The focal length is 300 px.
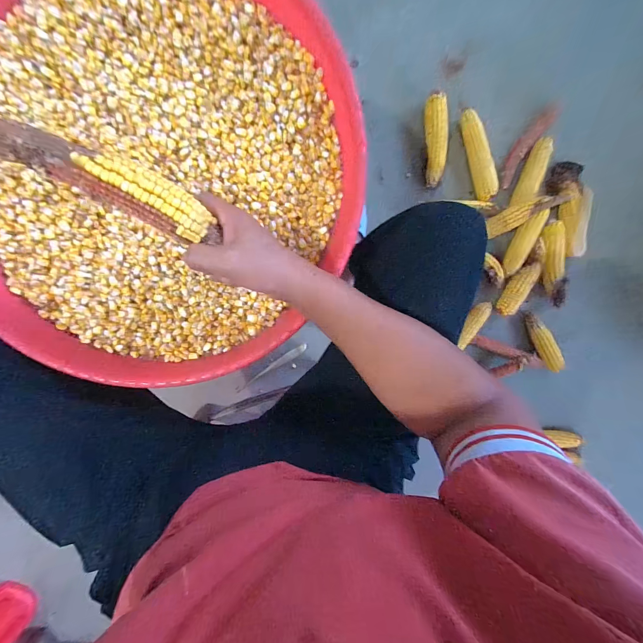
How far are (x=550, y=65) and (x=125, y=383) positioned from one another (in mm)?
1041

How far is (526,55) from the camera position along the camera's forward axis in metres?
0.680

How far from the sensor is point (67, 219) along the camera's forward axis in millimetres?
343

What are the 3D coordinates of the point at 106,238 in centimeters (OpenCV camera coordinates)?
(-24.9, -9.7, 34.4)

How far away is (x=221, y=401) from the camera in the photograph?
0.772 meters

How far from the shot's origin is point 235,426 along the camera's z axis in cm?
45.4

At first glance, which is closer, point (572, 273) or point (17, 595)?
point (17, 595)

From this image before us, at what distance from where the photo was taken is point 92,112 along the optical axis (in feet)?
1.082

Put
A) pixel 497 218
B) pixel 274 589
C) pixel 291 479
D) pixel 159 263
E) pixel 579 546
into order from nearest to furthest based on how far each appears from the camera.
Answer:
pixel 579 546 → pixel 274 589 → pixel 291 479 → pixel 159 263 → pixel 497 218

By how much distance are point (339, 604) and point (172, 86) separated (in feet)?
1.588

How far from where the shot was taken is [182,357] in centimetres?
36.2

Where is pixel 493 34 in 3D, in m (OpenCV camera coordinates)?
(0.393, -0.656, 0.677)

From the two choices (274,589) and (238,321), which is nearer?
(274,589)

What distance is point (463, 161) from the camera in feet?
2.422

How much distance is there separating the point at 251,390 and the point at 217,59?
0.671 meters

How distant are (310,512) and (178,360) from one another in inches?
9.04

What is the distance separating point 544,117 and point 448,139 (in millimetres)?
227

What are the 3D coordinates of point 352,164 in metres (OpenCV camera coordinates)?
(0.034, -0.172, 0.325)

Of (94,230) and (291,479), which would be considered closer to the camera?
(291,479)

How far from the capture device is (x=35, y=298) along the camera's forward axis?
1.148ft

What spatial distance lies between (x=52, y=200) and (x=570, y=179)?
1.018 metres

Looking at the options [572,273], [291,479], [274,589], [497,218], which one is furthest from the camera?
[572,273]

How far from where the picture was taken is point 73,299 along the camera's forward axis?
34.9 centimetres
